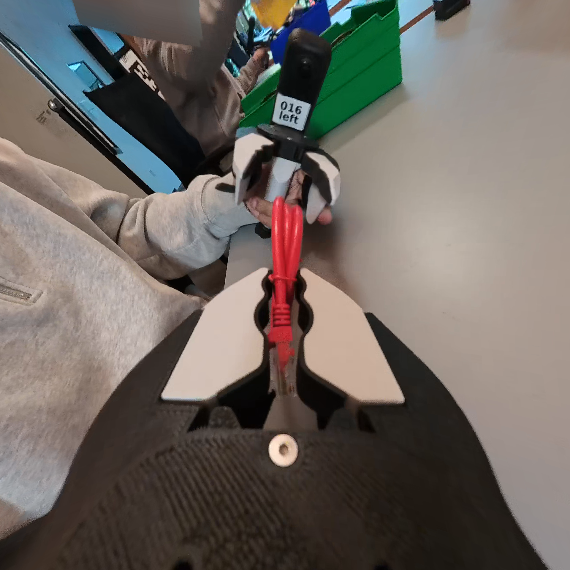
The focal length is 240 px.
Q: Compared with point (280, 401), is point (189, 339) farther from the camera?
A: no
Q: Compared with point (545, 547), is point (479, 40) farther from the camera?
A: yes
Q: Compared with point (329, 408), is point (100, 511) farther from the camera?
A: no
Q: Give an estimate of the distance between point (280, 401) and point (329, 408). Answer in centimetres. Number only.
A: 13.6
